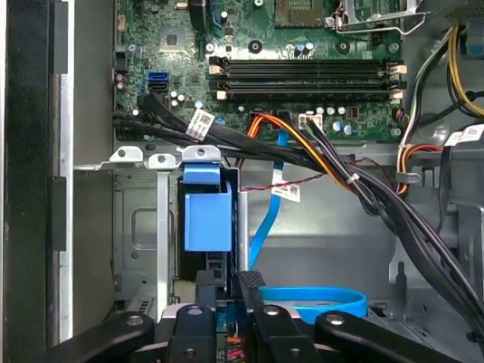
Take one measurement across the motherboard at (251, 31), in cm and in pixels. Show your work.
True size ~ 24.1 cm
Edges: (116, 29), (400, 35)
Size in pixels = sqrt((400 - 116)**2 + (35 - 29)**2) = 284 px
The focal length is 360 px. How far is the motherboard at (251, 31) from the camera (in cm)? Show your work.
Distance from the camera = focal length * true size / size in pixels = 360 * 24.1 / 284 = 30.5 cm
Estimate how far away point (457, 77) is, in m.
0.276
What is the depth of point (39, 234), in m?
0.147
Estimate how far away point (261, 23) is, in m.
0.307
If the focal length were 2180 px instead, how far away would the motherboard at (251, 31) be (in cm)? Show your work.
Distance from the camera = focal length * true size / size in pixels = 2180 * 24.1 / 284 = 185.0 cm
